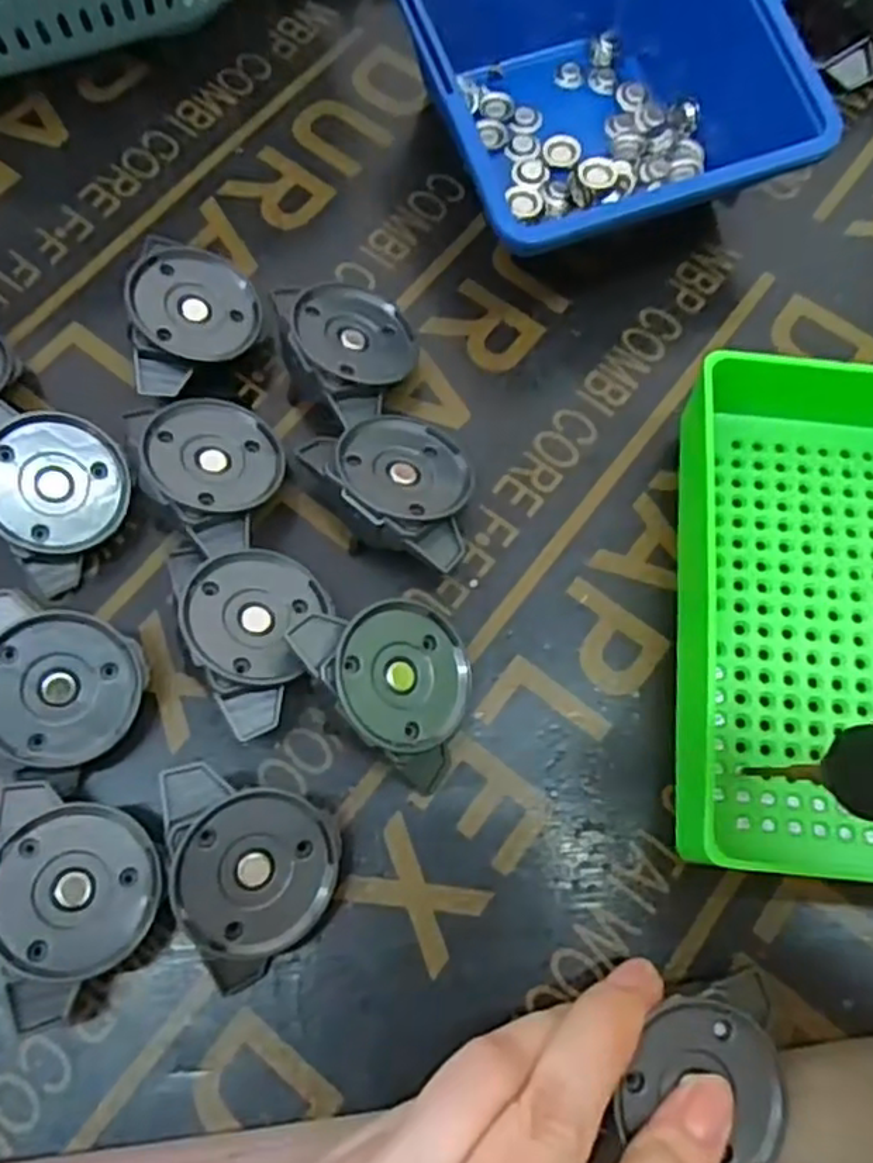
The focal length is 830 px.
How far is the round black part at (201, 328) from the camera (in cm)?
27.7
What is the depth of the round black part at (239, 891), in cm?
22.1
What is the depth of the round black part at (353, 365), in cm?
27.6
